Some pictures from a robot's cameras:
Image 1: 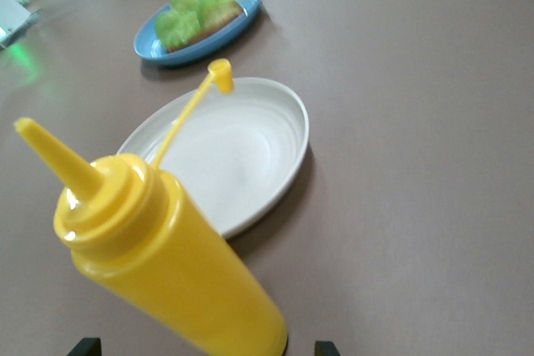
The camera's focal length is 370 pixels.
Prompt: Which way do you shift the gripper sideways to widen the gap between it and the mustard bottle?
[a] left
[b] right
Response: b

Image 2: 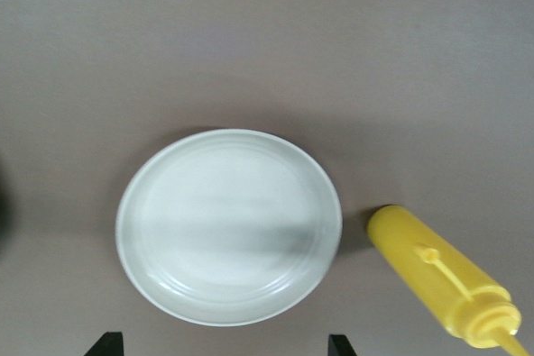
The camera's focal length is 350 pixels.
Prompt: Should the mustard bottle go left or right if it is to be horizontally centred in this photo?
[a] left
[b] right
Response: a

